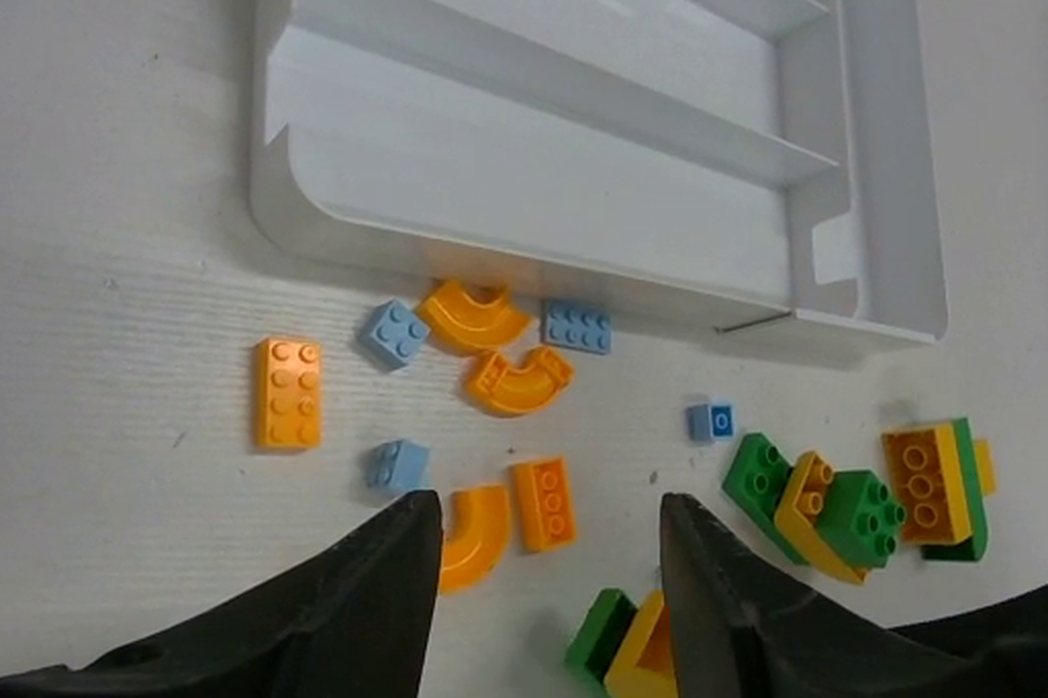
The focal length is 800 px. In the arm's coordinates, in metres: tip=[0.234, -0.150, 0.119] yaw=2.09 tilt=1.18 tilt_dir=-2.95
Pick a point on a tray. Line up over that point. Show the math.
Tray: at (448, 188)
Going straight down, the gripper lands at: (330, 530)
Offset right in the picture ~ 0.033 m
Offset up in the picture ~ 0.119 m
Picture right, in the arm's axes = (cos(yaw), sin(yaw)) = (cos(2.09), sin(2.09)) = (-0.496, 0.868)
Picture up, in the arm's axes = (-sin(yaw), cos(yaw)) = (-0.868, -0.496)
Move = offset right * picture right + offset up * picture up = 0.033 * (-0.496, 0.868) + 0.119 * (-0.868, -0.496) = (-0.120, -0.030) m
Target = tip + move = (0.234, -0.150) + (-0.120, -0.030) = (0.114, -0.180) m
Length of the move = sqrt((-0.120)**2 + (-0.030)**2) = 0.124 m
Lined up before the move (within 0.02 m)? 0.124 >= 0.02, so no
